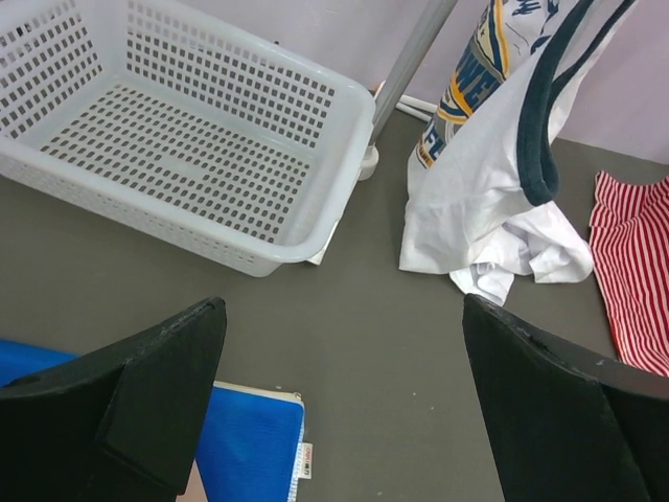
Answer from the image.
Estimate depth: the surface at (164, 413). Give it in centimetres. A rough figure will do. 10 cm, roughly.
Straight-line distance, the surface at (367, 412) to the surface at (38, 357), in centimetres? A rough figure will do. Somewhere around 27 cm.
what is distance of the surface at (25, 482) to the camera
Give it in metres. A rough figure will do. Maybe 0.06 m.
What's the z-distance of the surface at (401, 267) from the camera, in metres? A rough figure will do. The surface at (401, 267) sits about 0.46 m away.
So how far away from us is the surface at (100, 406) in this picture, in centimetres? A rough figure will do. Close to 7 cm.
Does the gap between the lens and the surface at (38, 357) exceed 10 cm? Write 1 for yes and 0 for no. 1
